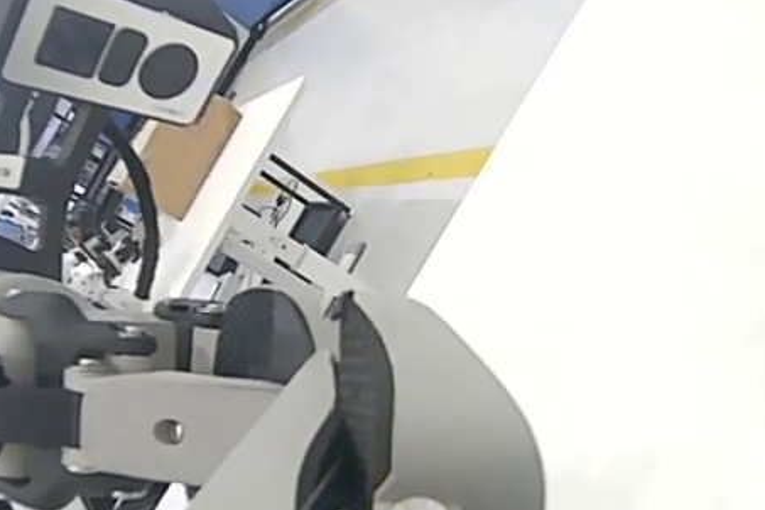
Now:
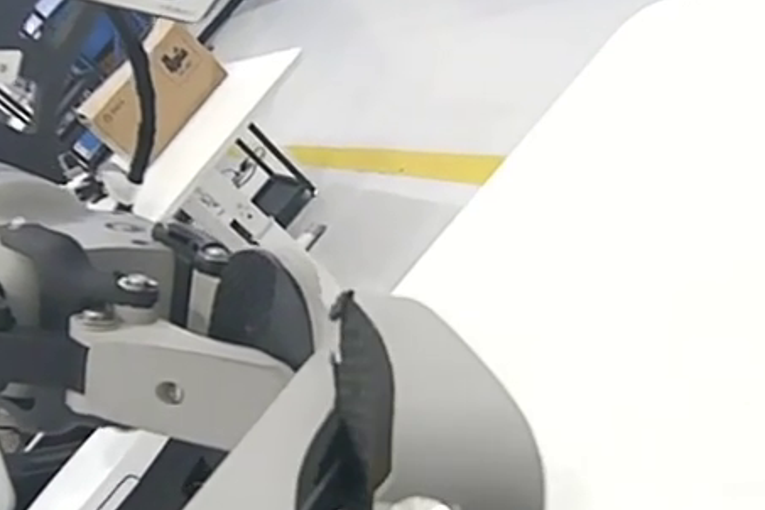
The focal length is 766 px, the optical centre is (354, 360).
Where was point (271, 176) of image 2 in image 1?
[306, 205]
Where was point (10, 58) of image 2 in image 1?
moved
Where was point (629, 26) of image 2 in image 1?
out of view
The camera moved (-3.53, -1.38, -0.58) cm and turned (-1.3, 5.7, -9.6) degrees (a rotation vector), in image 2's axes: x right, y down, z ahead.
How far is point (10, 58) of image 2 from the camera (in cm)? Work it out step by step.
Same point in image 1: it moved, so can't triangulate
Depth ≈ 20.8 cm
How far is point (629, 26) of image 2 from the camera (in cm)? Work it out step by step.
Same point in image 1: out of view, so can't triangulate
Depth ≈ 62.3 cm
